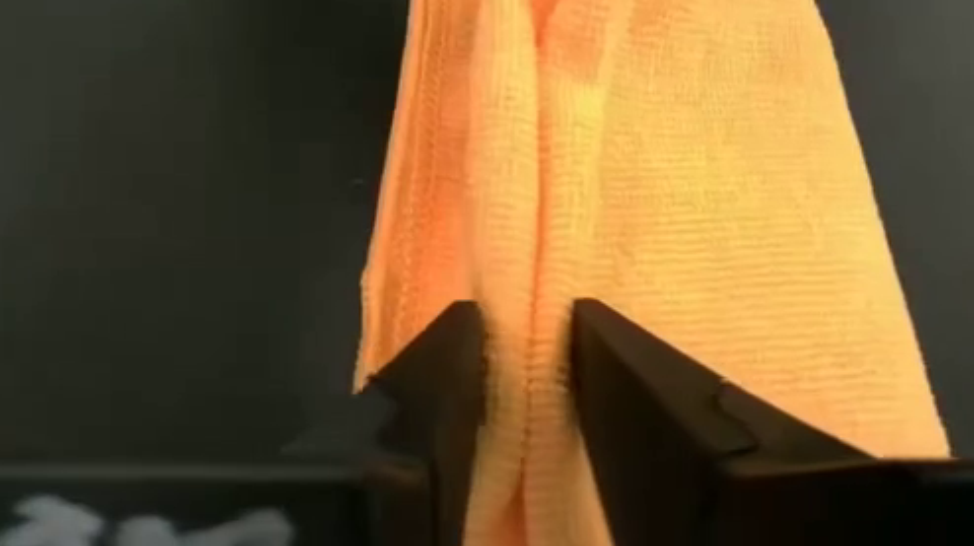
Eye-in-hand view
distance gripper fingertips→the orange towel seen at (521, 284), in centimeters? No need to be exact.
approx 1 centimeter
